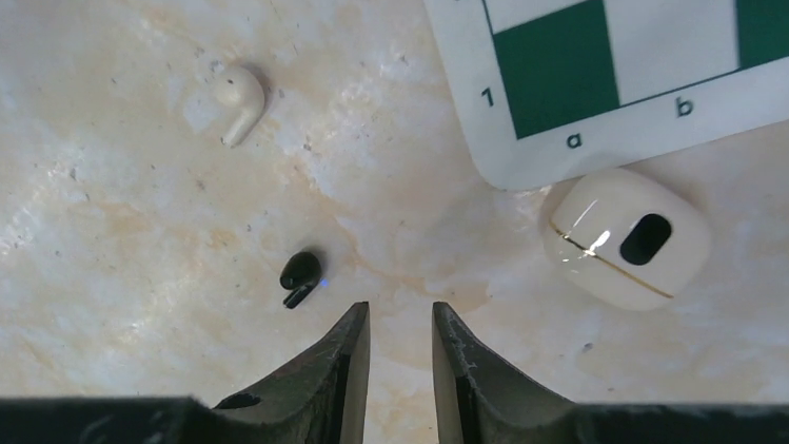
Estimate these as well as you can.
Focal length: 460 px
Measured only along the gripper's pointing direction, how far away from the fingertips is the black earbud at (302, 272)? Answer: About 0.038m, forward only.
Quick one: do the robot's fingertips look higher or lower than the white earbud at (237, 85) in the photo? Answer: In the photo, the robot's fingertips appear lower than the white earbud at (237, 85).
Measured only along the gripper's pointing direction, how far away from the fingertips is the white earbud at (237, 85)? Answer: About 0.070m, forward only.
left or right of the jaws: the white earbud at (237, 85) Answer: Confirmed: left.
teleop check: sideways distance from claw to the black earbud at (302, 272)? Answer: Roughly 0.043m left for the black earbud at (302, 272).
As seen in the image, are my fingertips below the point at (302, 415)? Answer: No.
